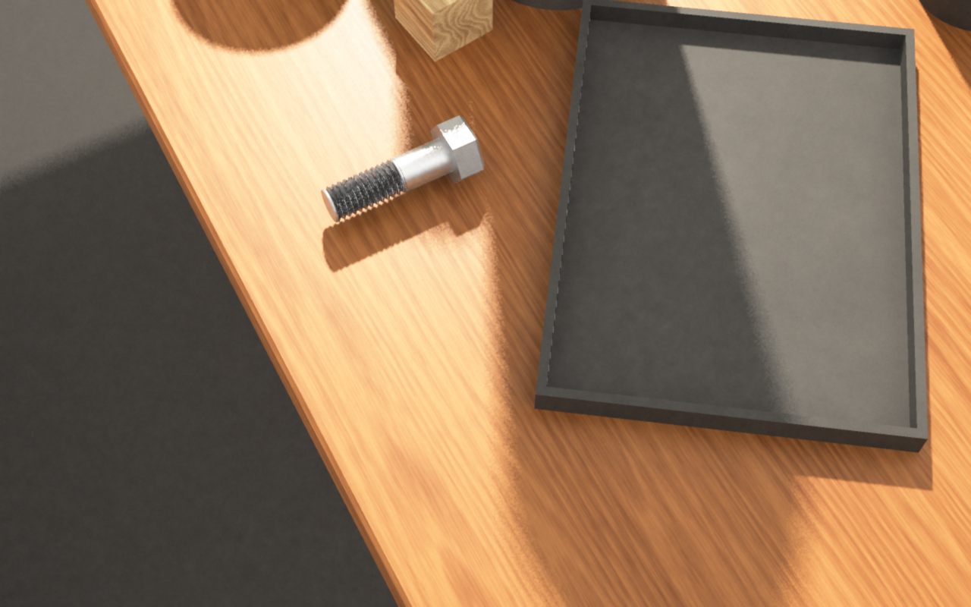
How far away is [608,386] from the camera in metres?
0.547

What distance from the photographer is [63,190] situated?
152.2 centimetres

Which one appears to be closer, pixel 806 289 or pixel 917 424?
pixel 917 424

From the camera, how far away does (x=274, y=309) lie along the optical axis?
1.865 feet

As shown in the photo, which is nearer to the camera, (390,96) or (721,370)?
(721,370)

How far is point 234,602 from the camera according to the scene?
1293 millimetres

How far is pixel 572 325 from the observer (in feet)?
1.841

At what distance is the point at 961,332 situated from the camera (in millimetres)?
562

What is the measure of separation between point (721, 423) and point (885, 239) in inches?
4.53

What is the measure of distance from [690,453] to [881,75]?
20.8cm

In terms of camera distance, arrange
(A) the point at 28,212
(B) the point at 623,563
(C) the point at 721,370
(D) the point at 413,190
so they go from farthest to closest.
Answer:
(A) the point at 28,212
(D) the point at 413,190
(C) the point at 721,370
(B) the point at 623,563

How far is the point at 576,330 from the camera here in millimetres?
560

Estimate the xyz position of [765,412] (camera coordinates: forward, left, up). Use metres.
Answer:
(0.531, -0.107, -0.042)

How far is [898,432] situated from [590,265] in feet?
0.457

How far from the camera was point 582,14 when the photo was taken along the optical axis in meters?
0.629

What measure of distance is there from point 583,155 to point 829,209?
0.107m

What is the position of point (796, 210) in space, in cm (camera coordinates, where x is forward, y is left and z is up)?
(58.8, -13.2, 3.9)
